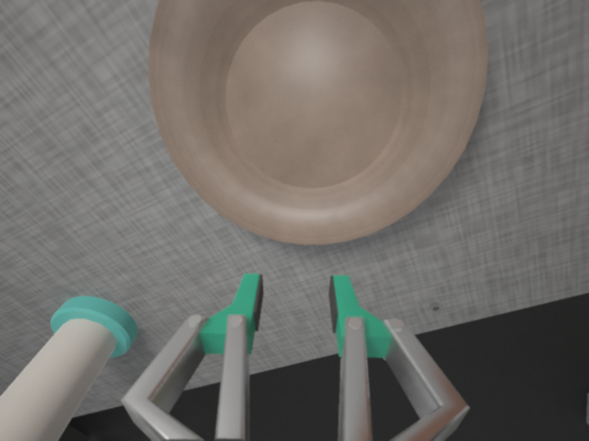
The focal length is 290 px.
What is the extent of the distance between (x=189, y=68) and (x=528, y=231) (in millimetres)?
307

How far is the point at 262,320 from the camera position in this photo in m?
0.34

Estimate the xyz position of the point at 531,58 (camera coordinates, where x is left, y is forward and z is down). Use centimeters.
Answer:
(-15.6, 19.2, -10.7)

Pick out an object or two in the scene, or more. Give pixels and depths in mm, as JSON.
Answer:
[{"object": "plate", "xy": [316, 107], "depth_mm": 210}]

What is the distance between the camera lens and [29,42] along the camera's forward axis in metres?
0.20

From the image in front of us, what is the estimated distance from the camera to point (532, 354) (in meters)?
1.33

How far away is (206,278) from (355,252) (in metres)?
0.16

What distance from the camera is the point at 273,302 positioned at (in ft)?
1.06

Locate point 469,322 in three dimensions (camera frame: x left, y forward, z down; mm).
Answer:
(-748, 1244, 437)

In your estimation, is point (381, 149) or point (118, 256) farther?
point (118, 256)

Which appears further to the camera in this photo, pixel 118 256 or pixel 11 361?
pixel 11 361

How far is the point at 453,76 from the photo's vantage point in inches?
7.34

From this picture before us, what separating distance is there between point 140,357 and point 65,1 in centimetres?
38.6

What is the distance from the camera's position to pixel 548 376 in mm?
1412

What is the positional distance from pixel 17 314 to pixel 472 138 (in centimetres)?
52.0

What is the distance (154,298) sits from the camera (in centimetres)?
32.9

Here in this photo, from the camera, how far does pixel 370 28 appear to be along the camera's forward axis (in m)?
0.18

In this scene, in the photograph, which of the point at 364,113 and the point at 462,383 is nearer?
the point at 364,113
